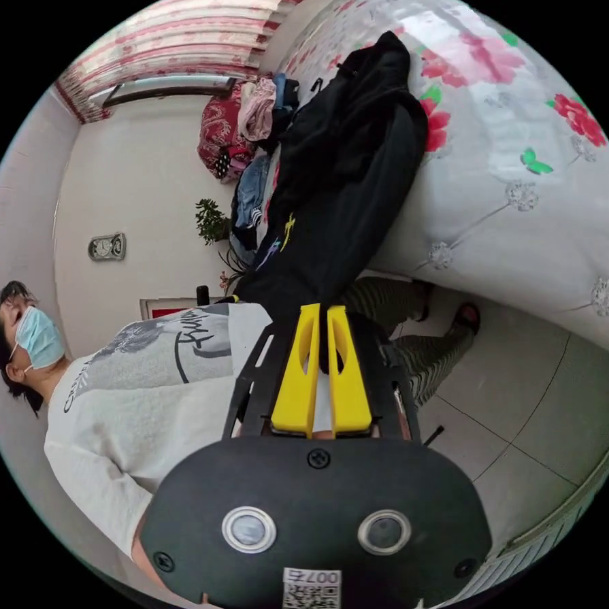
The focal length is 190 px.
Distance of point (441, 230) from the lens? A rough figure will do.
Around 7 in.
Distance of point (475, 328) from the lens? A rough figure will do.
Around 28 in.
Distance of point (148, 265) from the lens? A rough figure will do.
Around 72 in.
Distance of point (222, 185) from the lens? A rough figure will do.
Around 75 in.
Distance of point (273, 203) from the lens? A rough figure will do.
Around 25 in.
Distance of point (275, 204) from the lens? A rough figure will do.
Around 25 in.
